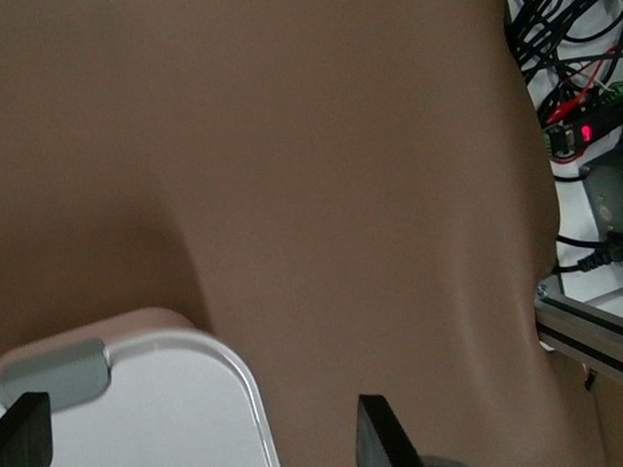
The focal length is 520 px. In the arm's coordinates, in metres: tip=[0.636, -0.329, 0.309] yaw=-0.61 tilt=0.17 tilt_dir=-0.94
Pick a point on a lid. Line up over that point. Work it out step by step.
Lid: pixel (168, 455)
Going straight down, the gripper lands at: (168, 246)
Gap right in the image: about -0.009 m
Gap up in the image: about -0.110 m
Image right, in the arm's axes = (cos(yaw), sin(yaw)) = (cos(-0.61), sin(-0.61)) = (0.820, -0.573)
Image up, in the arm's axes = (-sin(yaw), cos(yaw)) = (0.573, 0.820)
Move = gap right * image right + gap up * image up = -0.009 * (0.820, -0.573) + (-0.110) * (0.573, 0.820) = (-0.070, -0.085) m
Target = tip + move = (0.636, -0.329) + (-0.070, -0.085) = (0.566, -0.414) m
Length of the move = sqrt((-0.070)^2 + (-0.085)^2) = 0.110 m
Lined up to begin with (within 0.02 m)? 0.110 >= 0.02, so no
